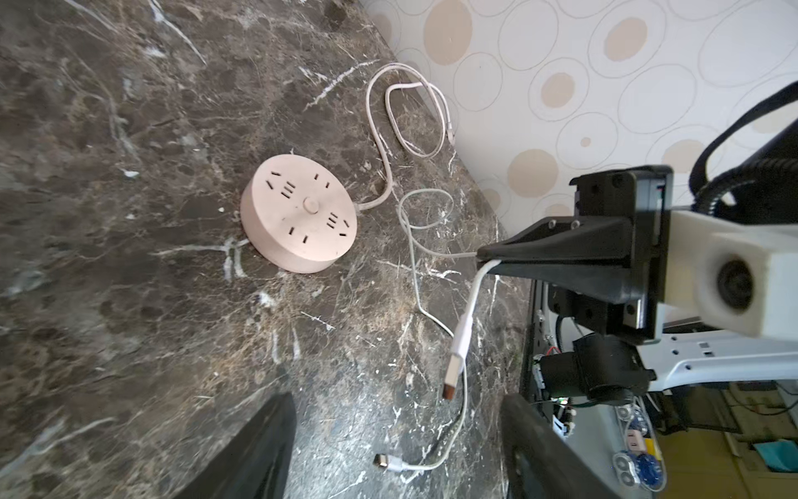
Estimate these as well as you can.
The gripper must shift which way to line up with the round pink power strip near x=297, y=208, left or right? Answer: Left
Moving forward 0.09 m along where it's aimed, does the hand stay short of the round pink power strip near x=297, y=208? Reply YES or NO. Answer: YES
